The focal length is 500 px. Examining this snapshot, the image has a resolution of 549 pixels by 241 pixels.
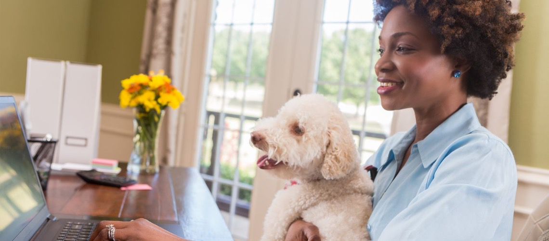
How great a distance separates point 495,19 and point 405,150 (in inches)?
16.0

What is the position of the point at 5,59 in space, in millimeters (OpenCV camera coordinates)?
(-1898, -433, 3549)

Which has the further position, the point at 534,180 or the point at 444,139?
the point at 534,180

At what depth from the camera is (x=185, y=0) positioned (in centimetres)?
372

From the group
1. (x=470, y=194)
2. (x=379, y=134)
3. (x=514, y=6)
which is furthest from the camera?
(x=379, y=134)

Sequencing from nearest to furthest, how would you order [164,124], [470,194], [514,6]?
[470,194] < [514,6] < [164,124]

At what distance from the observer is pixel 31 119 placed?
2018 millimetres

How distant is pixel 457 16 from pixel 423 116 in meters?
0.27

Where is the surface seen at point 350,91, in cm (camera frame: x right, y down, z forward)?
(49, -19, 323)

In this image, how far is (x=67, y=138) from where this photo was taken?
6.82 ft

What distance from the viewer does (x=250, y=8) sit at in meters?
3.63

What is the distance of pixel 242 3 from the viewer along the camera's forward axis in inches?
145

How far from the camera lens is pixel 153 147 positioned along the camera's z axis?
2162 millimetres

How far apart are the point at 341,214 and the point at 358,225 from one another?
0.05 metres

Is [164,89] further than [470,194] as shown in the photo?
Yes

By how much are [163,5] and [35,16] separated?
3.16ft

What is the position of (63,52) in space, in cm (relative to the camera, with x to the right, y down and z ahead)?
(-172, -56, 411)

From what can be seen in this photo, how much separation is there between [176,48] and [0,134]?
8.71 ft

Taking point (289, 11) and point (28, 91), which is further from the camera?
point (289, 11)

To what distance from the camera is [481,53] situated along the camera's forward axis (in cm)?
117

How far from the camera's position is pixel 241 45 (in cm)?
371

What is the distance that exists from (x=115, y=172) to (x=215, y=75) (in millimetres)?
1830

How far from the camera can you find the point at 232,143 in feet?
12.2
